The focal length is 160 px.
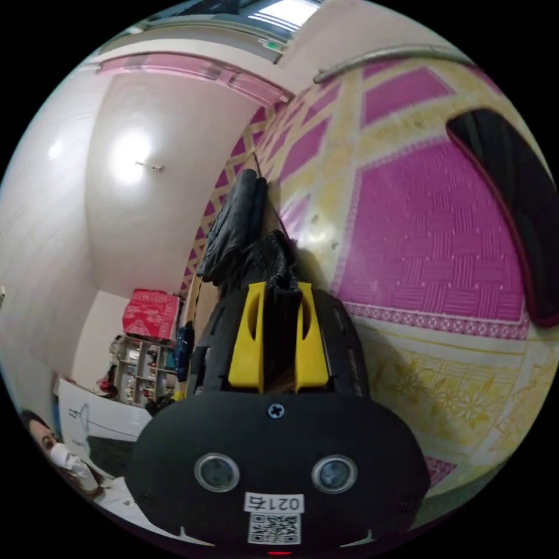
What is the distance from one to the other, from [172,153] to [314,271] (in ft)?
6.009

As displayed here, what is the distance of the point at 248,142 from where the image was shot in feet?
3.802

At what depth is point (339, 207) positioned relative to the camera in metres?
0.179

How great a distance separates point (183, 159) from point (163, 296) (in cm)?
222.0

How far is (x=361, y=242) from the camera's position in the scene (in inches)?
5.73

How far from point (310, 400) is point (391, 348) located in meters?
0.090

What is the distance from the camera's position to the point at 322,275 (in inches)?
7.03

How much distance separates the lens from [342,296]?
15.1 cm

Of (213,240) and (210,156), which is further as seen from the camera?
(210,156)

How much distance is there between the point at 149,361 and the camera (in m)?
2.013

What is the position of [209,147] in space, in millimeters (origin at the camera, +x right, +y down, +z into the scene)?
(-648, -1272, 1123)

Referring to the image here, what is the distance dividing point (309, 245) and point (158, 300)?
304.9 cm

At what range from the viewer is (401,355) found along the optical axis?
0.093 m

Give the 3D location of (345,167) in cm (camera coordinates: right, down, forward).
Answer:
(8.9, -16.2, 18.2)

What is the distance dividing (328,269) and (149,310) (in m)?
3.050

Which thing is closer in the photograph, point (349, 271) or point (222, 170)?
point (349, 271)

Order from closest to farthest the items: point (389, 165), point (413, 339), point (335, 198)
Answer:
point (413, 339)
point (389, 165)
point (335, 198)

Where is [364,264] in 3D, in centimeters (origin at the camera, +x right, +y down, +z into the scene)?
(7.7, -1.9, 13.9)

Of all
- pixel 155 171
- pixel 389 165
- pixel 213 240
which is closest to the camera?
pixel 389 165

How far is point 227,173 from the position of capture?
1356 millimetres

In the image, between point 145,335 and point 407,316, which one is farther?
point 145,335

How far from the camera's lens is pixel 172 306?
96.48 inches

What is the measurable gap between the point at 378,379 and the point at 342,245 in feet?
0.433
